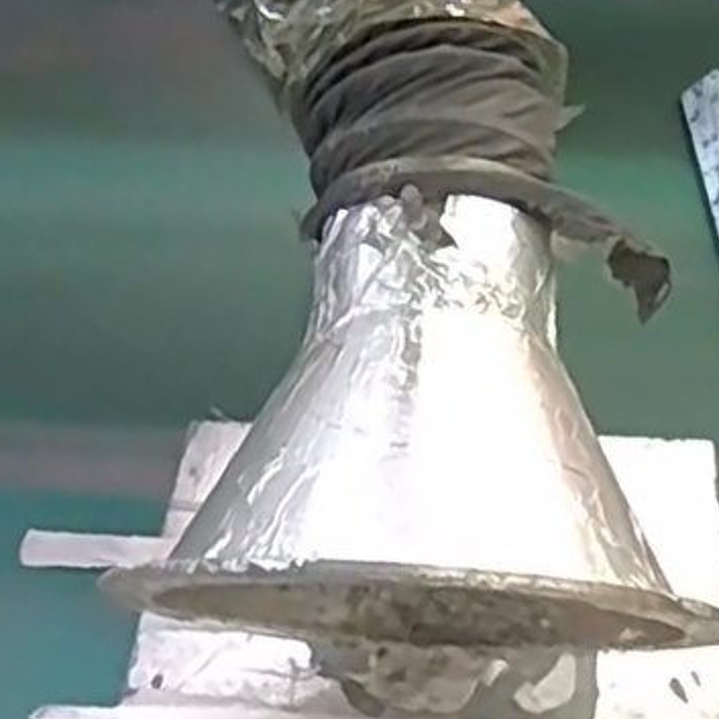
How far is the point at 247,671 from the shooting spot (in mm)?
439

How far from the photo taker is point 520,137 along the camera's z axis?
35.9 cm

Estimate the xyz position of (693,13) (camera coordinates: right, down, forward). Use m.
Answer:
(0.198, -0.205, 0.687)

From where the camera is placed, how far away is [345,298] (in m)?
0.348

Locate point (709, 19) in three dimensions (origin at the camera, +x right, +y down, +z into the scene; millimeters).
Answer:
(207, -201, 685)

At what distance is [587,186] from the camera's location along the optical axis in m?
0.590

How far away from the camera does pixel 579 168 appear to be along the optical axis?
0.598 meters

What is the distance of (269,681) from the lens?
17.23 inches

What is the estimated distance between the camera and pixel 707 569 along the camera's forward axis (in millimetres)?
447

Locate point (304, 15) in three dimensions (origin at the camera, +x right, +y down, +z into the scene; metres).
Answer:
(-0.017, -0.110, 0.372)

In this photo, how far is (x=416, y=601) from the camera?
1.369 feet

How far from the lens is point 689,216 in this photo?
0.580 metres
